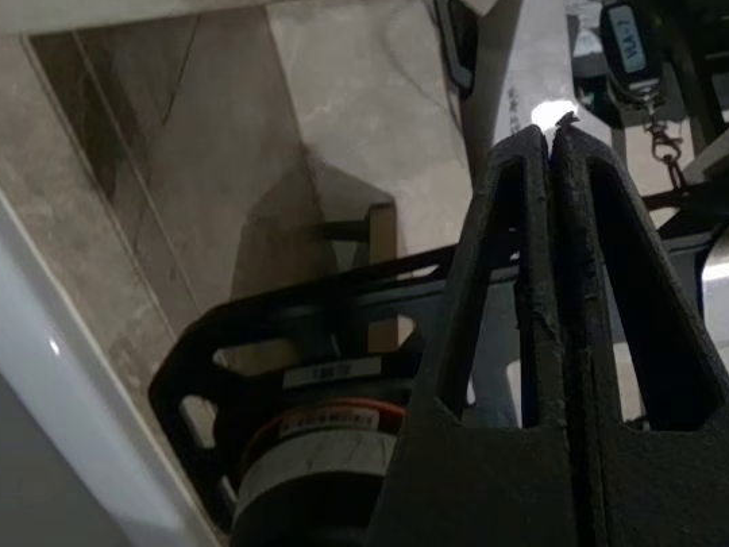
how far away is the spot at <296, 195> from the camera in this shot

127.5 cm.

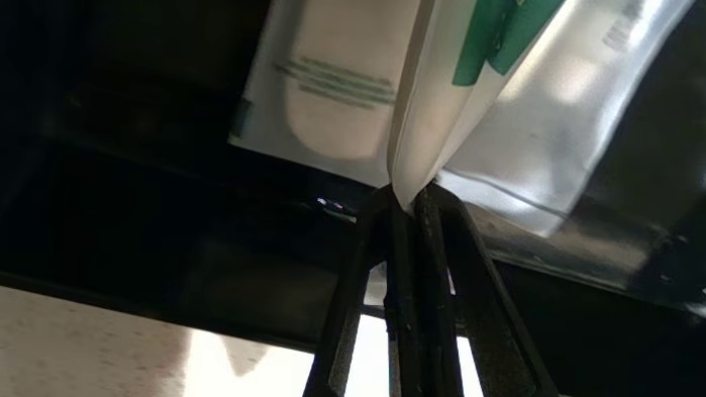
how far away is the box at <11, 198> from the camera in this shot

13.9 cm.

